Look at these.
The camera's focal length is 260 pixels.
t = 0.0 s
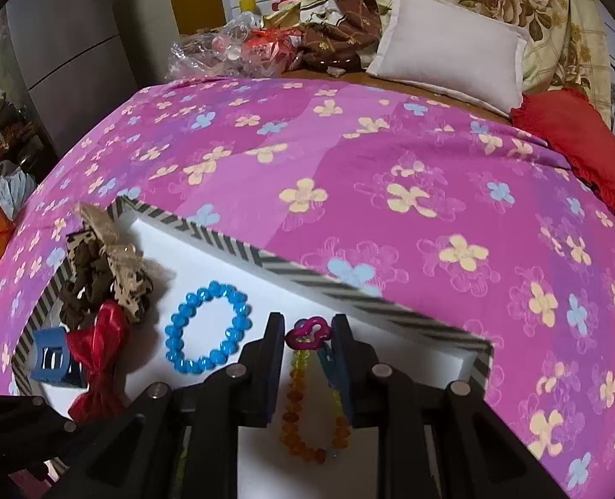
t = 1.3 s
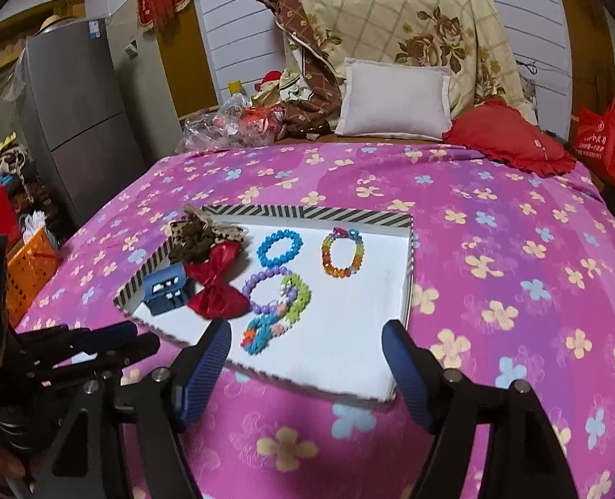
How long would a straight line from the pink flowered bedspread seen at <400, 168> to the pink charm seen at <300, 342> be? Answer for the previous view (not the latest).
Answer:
204 millimeters
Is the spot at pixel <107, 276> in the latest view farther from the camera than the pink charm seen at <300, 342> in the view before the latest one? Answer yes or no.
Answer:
Yes
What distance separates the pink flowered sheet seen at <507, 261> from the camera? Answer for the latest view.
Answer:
260 millimeters
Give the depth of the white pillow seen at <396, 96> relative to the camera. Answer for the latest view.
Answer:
760 millimeters
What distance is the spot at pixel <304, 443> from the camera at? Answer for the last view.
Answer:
159 millimeters
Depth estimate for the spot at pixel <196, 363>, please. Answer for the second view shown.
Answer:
81 millimeters
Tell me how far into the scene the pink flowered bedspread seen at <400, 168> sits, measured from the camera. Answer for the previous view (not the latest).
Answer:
246 millimeters
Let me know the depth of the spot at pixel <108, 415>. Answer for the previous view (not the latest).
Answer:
105 millimeters
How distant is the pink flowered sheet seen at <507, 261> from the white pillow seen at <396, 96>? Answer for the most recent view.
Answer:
748 millimeters
